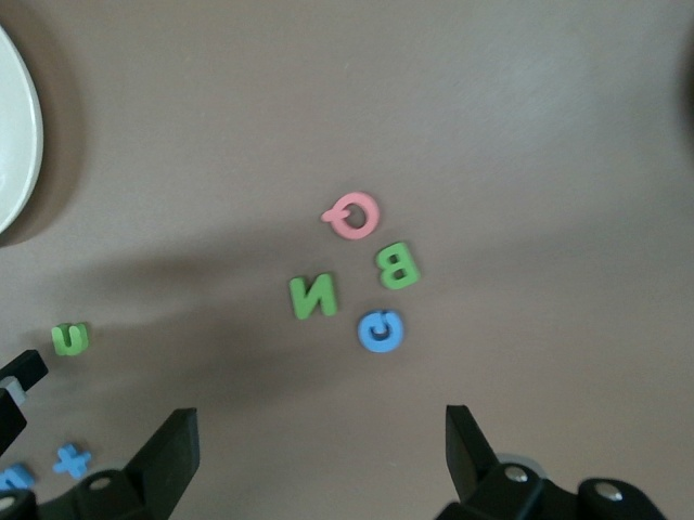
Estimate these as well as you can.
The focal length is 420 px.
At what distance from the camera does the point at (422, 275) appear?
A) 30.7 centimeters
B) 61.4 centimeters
A) 30.7 centimeters

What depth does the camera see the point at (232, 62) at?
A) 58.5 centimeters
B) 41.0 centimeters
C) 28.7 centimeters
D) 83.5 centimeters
C) 28.7 centimeters

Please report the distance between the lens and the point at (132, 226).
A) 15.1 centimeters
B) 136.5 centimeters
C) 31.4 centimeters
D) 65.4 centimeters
C) 31.4 centimeters

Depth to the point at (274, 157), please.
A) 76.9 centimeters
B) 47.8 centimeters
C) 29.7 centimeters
C) 29.7 centimeters

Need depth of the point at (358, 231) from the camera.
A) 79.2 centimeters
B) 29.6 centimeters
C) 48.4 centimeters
B) 29.6 centimeters

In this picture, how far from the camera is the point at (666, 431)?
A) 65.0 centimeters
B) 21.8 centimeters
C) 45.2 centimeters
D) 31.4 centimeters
D) 31.4 centimeters

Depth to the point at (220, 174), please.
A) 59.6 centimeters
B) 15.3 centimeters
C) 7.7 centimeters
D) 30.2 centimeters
D) 30.2 centimeters

